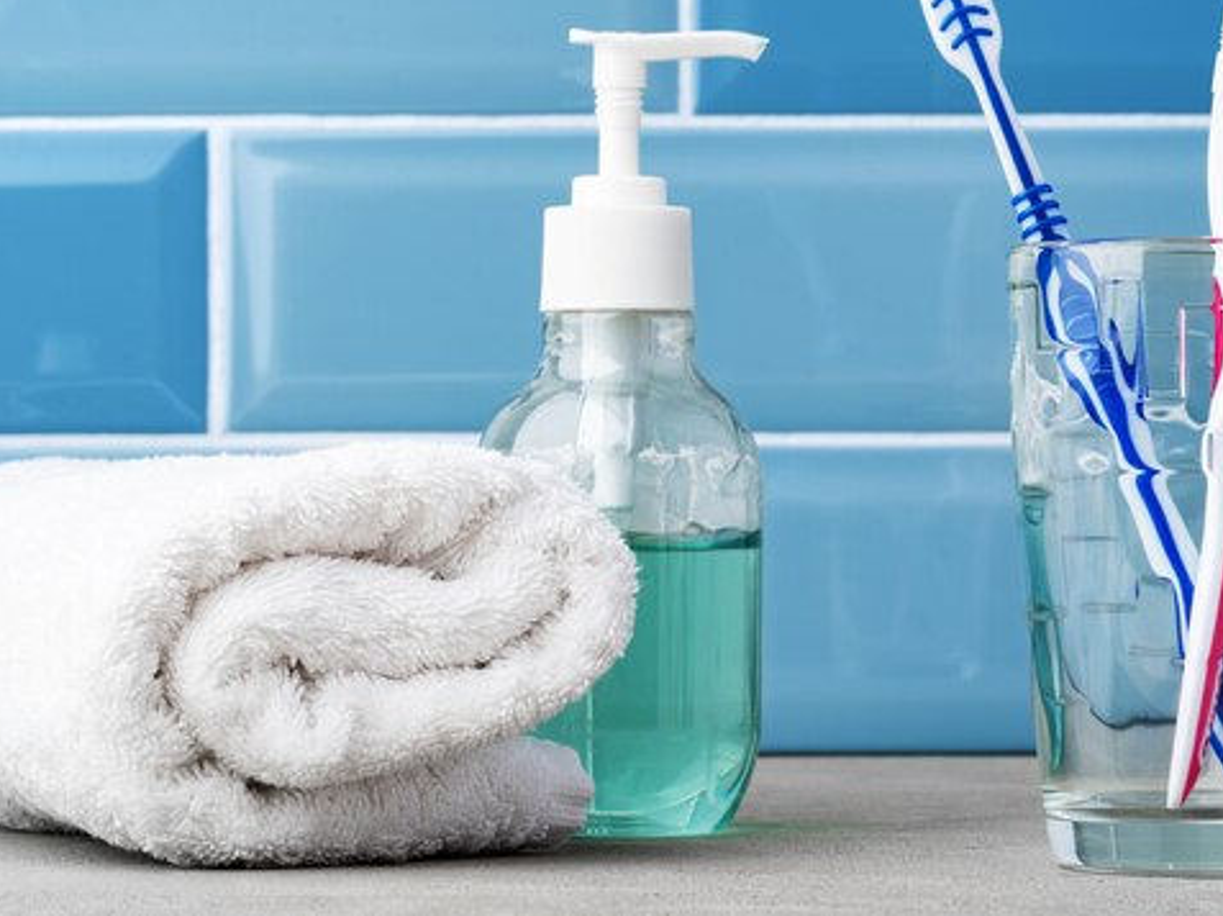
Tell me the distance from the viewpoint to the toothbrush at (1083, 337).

Around 0.758 m

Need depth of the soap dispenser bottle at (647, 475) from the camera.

Around 0.834 m

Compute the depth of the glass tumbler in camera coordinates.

Around 0.755 m

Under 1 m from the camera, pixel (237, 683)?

Yep

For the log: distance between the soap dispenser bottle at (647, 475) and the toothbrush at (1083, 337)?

Around 0.118 m

